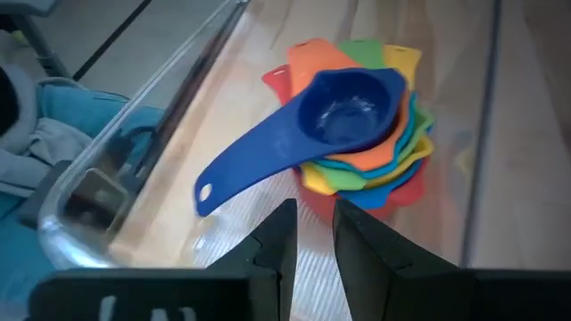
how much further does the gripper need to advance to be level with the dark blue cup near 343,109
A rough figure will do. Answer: 7 cm
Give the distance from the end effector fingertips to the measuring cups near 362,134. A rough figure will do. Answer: 6 cm
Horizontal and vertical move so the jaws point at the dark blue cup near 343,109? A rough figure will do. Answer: right: 2 cm, up: 3 cm
